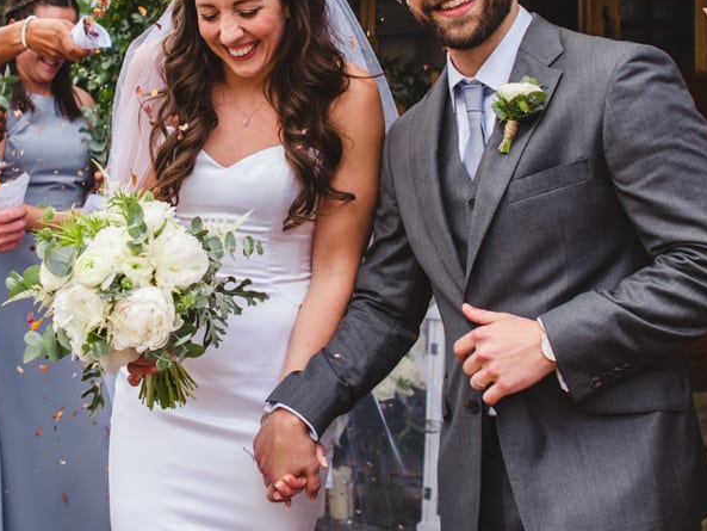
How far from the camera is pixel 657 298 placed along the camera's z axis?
83.4 inches

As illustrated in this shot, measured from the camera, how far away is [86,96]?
4.82 metres

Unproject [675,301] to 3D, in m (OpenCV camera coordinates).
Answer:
(0.58, 0.06, 2.12)

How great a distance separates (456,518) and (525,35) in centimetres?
103

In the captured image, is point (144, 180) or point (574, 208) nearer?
point (574, 208)

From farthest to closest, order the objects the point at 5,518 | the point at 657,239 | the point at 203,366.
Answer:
the point at 5,518 > the point at 203,366 > the point at 657,239

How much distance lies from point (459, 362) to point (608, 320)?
37 centimetres

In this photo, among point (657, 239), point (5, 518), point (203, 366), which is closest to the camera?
point (657, 239)

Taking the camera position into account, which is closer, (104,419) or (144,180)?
(144,180)

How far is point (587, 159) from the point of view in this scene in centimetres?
223

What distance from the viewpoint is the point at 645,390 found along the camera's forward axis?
7.37ft

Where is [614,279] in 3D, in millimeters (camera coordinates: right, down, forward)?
(509, 21, 2269)

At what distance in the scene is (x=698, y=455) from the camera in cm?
234

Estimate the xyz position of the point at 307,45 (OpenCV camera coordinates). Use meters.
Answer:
(-0.12, -0.57, 2.83)

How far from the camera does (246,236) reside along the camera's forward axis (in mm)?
2670

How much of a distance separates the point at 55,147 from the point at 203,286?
2433 mm

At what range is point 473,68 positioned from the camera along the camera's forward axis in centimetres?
240

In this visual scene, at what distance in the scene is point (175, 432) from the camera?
8.95 ft

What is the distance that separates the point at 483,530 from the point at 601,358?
1.64 feet

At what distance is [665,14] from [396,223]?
12.2 feet

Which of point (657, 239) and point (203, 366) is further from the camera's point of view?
point (203, 366)

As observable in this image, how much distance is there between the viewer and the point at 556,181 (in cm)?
223

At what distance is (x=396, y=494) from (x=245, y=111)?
2.18m
